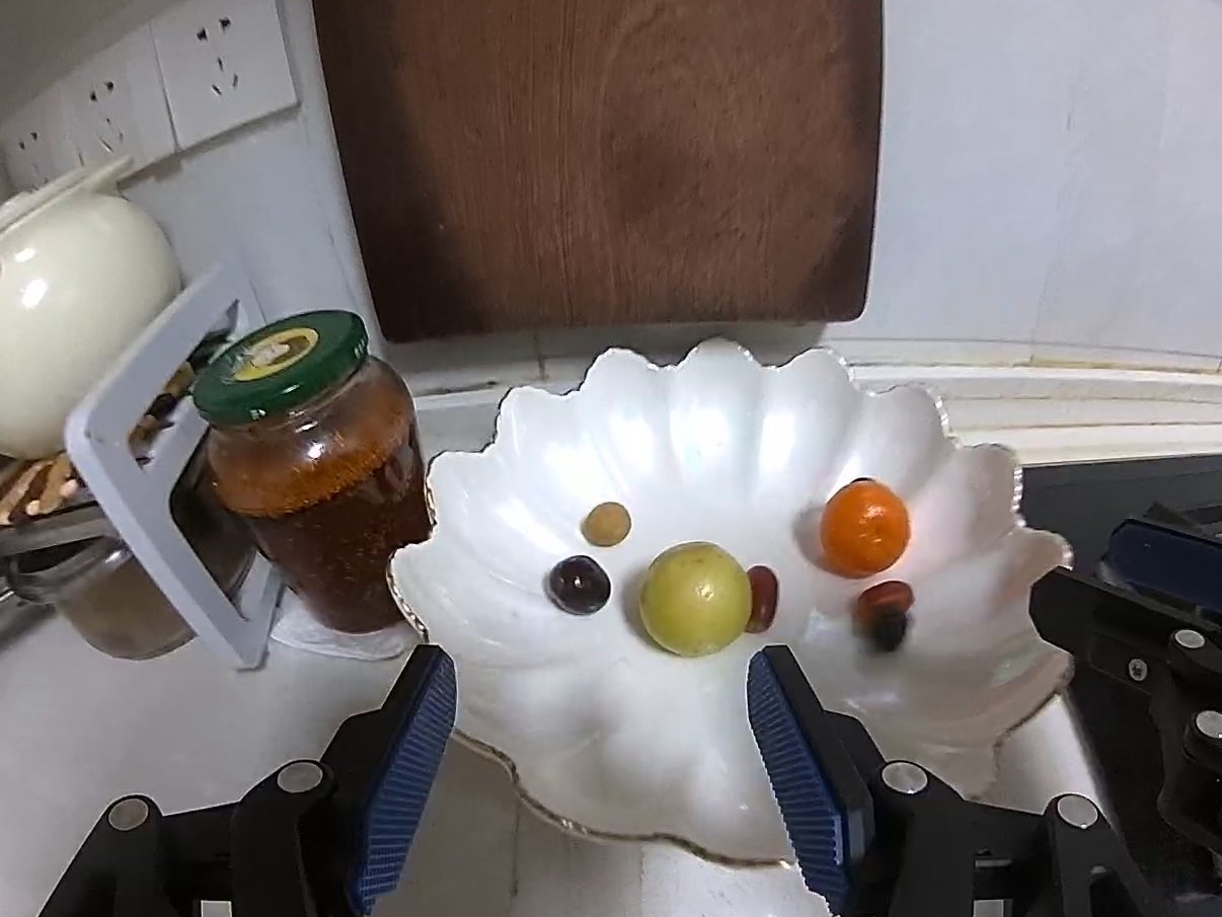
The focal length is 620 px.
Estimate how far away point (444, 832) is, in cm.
22.5
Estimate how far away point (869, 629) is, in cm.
25.7
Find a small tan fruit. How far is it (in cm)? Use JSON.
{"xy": [609, 525], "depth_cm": 31.7}
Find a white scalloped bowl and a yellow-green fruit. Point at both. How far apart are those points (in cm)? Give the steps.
White scalloped bowl: at (710, 418), depth ≈ 35.6 cm
Yellow-green fruit: at (695, 598), depth ≈ 24.8 cm
Difference in the image plane ≈ 9.0 cm
Depth difference = 35.6 − 24.8 = 10.8 cm
Total distance = √(difference in the image plane² + depth difference²) = √(9.0² + 10.8²) = 14.1 cm
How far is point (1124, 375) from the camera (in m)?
0.347
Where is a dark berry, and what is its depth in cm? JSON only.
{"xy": [888, 628], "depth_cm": 25.1}
